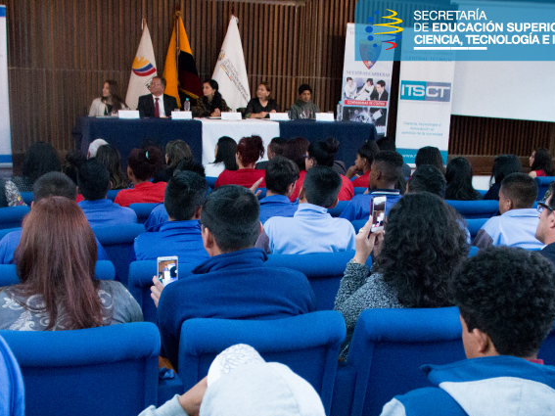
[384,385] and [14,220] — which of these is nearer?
[384,385]

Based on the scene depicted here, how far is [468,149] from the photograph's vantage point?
403 inches

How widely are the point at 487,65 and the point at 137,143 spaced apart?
19.8ft

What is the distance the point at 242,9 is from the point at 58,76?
3.10 m

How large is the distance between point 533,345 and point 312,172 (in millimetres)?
1766

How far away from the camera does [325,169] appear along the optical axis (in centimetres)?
281

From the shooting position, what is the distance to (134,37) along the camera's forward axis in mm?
8453

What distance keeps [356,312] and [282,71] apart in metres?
7.97

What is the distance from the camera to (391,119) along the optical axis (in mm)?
9592

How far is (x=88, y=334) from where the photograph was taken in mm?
1214

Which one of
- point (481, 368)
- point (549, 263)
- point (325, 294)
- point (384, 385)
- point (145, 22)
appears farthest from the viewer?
point (145, 22)

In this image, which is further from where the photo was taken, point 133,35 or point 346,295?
point 133,35

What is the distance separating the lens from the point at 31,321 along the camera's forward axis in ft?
4.71

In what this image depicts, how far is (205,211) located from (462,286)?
897 mm

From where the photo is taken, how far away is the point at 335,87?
30.6 ft

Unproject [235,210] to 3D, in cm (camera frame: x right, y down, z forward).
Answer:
(-13, 1, 174)

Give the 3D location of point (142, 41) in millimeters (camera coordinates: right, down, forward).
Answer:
(-2014, -2480, 8145)

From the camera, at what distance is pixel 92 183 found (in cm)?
283

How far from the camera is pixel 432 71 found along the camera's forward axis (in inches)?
352

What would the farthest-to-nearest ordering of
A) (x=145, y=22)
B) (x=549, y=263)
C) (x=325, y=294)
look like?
(x=145, y=22) → (x=325, y=294) → (x=549, y=263)

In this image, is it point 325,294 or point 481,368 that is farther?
point 325,294

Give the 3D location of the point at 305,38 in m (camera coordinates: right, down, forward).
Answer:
(0.46, -2.79, 9.16)

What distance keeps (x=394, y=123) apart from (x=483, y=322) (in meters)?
8.79
